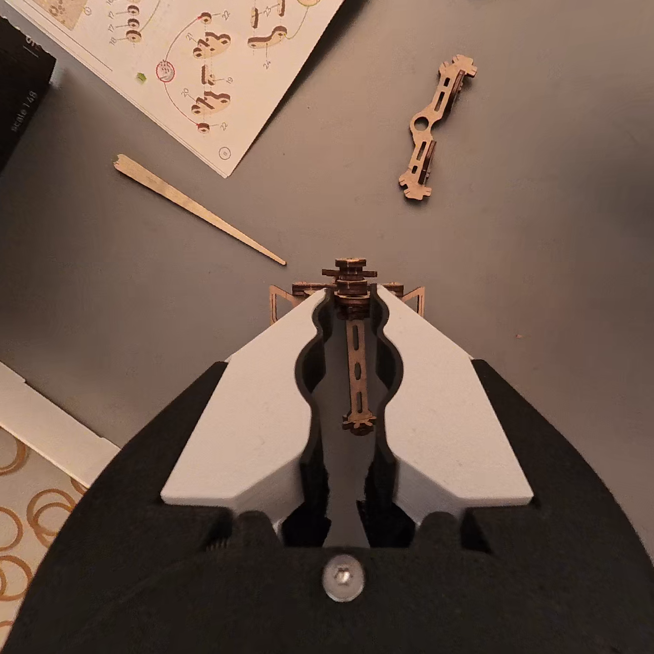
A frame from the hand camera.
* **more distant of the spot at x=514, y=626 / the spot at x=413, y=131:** spot at x=413, y=131
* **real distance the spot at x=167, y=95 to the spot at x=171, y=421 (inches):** 7.6
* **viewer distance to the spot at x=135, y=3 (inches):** 7.6
